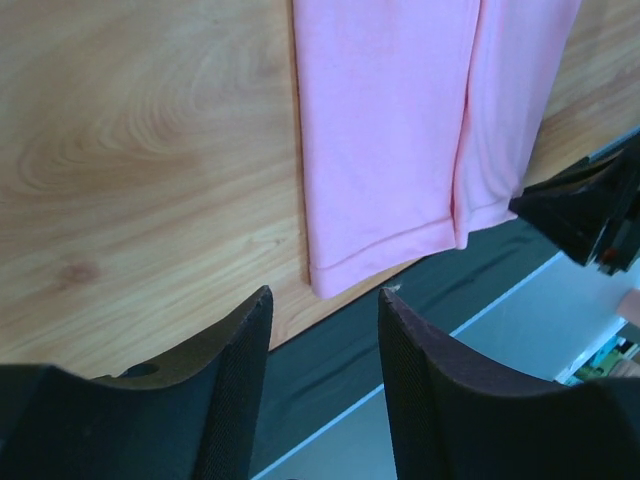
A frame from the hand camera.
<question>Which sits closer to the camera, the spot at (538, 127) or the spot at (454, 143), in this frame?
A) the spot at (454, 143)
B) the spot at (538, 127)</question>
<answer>A</answer>
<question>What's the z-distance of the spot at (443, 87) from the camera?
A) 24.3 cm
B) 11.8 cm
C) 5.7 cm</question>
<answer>A</answer>
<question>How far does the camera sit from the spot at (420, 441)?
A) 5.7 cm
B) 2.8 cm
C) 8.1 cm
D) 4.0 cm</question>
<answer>C</answer>
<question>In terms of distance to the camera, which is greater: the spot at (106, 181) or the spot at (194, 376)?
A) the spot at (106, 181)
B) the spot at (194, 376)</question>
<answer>A</answer>
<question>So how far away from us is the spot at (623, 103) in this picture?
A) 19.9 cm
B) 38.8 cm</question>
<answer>B</answer>
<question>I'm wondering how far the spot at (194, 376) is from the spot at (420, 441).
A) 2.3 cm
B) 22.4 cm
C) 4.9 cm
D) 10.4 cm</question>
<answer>C</answer>
